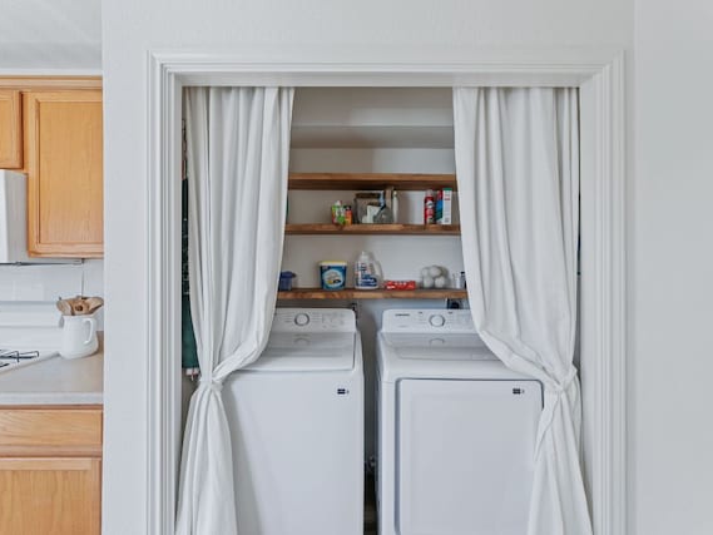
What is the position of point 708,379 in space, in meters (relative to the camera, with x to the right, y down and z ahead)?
(0.92, 0.29, 1.13)

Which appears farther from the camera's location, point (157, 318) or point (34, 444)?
point (34, 444)

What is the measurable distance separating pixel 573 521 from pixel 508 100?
1.50 m

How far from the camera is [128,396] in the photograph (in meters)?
1.41

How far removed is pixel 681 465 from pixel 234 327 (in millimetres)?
1441

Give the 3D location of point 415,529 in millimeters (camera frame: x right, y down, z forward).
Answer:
(216, 960, 1583)

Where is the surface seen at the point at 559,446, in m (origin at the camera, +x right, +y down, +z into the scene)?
(0.70, 0.62, 1.50)

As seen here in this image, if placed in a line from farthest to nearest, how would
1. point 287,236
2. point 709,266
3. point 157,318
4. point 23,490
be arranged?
1. point 287,236
2. point 23,490
3. point 157,318
4. point 709,266

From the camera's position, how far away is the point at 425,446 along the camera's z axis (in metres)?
1.58

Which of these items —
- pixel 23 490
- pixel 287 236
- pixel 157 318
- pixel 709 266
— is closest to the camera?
pixel 709 266

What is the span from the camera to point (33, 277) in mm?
2427

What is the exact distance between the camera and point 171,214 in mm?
1423

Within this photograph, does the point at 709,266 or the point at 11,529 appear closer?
the point at 709,266

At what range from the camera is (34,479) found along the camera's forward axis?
1.66m

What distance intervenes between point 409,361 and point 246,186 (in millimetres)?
901

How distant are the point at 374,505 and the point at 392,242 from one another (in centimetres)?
142

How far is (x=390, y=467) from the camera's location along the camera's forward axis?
1611 millimetres

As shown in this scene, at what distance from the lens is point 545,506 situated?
4.89 feet

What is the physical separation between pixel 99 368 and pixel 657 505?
2.23 meters

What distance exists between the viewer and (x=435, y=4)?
1.40 m

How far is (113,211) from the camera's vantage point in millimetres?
1402

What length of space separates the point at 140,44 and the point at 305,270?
4.45 feet

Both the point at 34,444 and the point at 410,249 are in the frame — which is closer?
the point at 34,444
